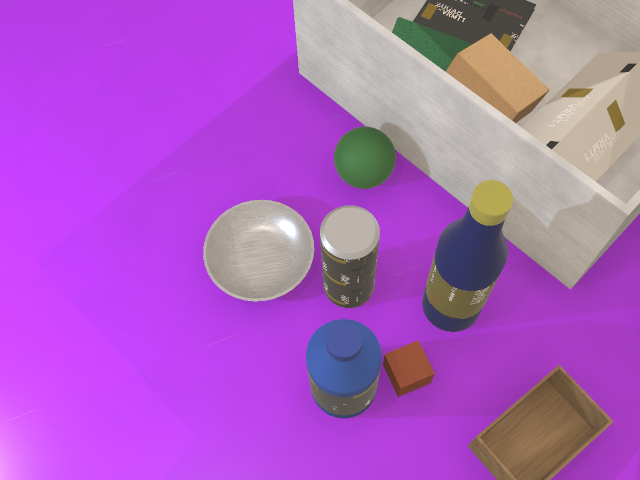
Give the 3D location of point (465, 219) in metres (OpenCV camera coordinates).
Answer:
(0.115, -0.016, 0.581)

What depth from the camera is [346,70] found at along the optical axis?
0.80 m

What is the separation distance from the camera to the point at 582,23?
0.90 meters

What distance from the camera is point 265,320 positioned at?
757 mm

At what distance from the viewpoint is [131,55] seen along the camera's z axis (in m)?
0.91

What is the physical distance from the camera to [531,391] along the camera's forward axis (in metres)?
0.67

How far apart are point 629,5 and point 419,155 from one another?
0.983ft

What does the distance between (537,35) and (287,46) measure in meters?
0.30

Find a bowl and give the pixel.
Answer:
(258, 250)

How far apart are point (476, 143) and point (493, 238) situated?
0.499 feet

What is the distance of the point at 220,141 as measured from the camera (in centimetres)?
85.0

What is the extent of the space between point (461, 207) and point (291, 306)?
0.22m

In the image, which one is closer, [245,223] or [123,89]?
[245,223]

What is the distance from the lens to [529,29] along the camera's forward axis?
2.959 feet

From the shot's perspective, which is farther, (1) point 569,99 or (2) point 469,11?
(2) point 469,11

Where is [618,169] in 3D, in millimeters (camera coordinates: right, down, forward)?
(330, -78, 816)

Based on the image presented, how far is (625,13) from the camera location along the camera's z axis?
0.85 metres

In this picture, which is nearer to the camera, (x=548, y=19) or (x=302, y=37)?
(x=302, y=37)
